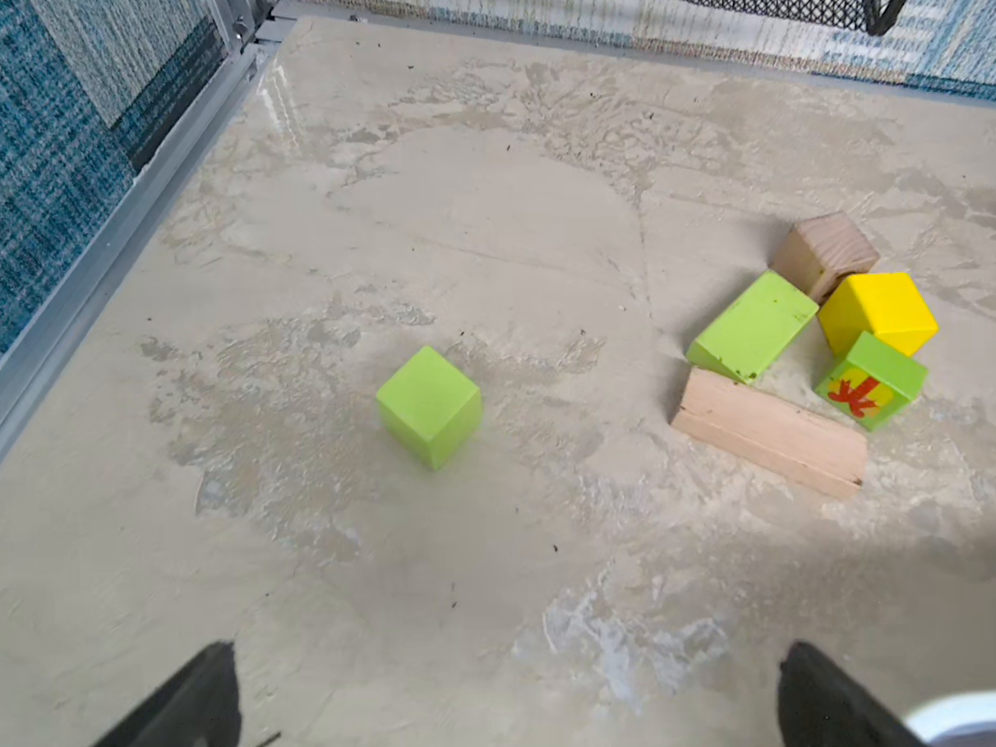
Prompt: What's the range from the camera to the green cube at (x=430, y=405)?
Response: 212 millimetres

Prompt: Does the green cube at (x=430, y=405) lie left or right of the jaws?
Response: Left

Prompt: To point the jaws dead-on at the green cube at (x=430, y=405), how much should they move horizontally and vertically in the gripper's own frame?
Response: Left by 32 millimetres, then down by 24 millimetres

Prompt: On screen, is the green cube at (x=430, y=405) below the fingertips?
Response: No

